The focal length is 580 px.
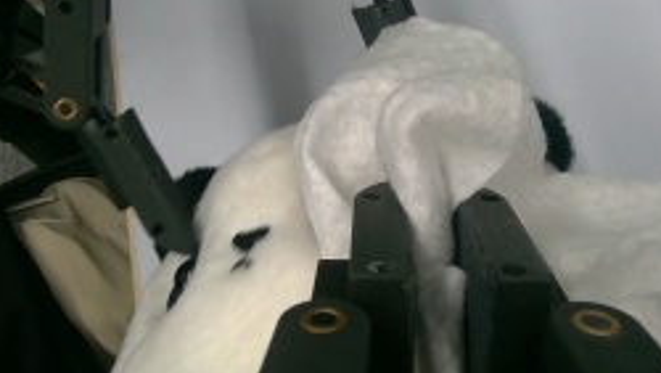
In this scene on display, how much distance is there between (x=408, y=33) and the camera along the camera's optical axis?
0.453 feet

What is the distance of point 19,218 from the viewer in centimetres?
39.0

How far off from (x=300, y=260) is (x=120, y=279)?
0.293 m

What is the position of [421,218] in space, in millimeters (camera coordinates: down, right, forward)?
(5, 15, 95)

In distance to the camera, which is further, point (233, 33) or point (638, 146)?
point (233, 33)

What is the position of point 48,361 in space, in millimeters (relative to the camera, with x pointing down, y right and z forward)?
(96, -155, 326)

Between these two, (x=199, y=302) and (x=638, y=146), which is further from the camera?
(x=638, y=146)

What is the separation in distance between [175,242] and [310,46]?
144 millimetres

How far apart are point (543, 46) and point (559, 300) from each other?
0.191 meters

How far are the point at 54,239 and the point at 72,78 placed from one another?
0.263m

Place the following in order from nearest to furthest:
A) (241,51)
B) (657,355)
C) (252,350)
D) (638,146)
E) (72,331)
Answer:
(657,355) → (252,350) → (638,146) → (241,51) → (72,331)

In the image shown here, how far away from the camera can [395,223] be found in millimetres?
90

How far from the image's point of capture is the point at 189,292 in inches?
4.62

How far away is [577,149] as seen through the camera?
0.728 feet

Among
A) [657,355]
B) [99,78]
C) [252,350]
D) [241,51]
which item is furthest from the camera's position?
[241,51]

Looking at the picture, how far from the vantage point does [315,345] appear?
6.5 centimetres

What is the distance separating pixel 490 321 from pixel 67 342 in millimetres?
326

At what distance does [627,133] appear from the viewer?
218 mm

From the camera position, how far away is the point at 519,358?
0.245 feet

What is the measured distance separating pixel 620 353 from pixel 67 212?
0.393 metres

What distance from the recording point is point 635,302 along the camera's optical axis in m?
0.097

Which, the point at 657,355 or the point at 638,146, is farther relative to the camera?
the point at 638,146

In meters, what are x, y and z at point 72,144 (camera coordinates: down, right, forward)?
(-0.040, -0.245, 0.564)
